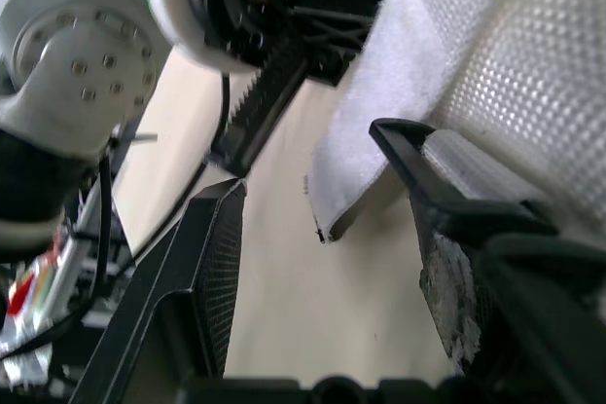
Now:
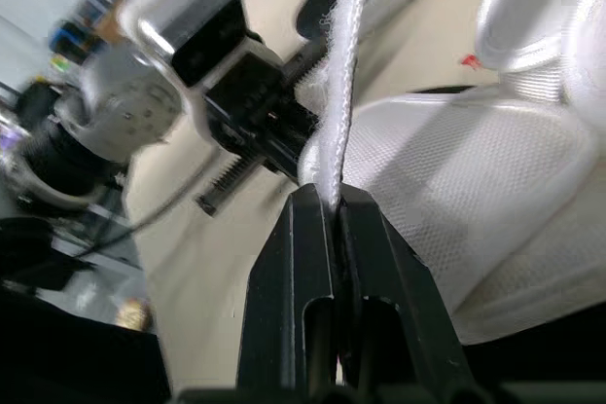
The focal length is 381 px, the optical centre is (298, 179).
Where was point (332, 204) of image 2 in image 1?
moved
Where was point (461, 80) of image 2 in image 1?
out of view
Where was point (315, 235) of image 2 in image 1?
on the gripper
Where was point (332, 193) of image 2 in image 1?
moved
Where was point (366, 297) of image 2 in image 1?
on the gripper
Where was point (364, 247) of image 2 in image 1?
on the gripper
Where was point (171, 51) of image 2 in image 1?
out of view
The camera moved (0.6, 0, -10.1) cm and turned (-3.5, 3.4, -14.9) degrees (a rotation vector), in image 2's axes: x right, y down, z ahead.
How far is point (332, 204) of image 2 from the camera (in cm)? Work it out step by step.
In image 1: it moved, so can't triangulate
Depth ≈ 8.0 cm
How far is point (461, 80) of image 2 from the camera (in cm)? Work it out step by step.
In image 1: out of view, so can't triangulate
Depth ≈ 20.3 cm
